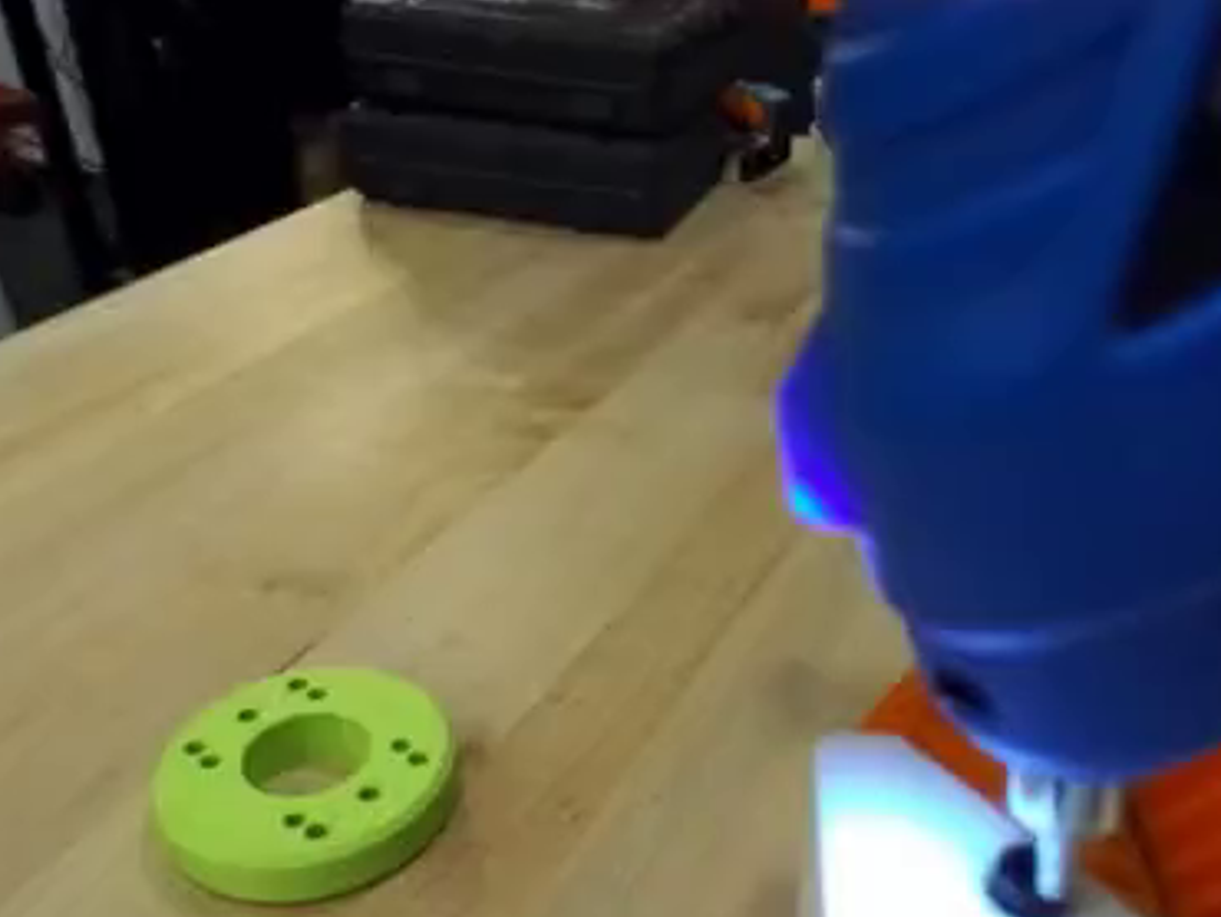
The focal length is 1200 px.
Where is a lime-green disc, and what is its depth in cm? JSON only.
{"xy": [301, 776], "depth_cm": 38.5}
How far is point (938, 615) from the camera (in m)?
0.095
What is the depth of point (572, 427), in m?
0.590
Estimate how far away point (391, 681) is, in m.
0.400
